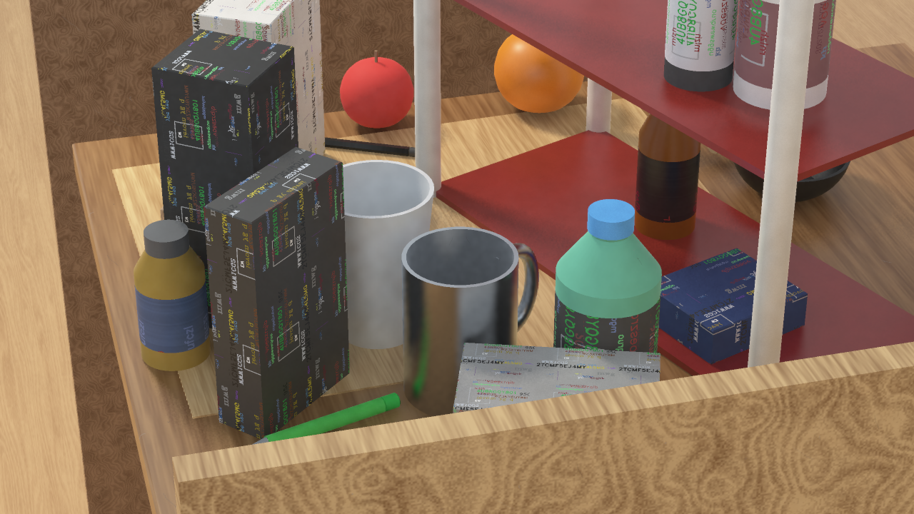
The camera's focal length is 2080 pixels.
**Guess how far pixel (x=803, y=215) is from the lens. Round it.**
Approximately 5 ft.

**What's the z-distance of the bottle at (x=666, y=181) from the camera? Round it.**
Approximately 5 ft.

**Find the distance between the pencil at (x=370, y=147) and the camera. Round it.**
Approximately 6 ft.

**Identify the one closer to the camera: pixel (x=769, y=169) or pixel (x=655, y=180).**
Pixel (x=769, y=169).

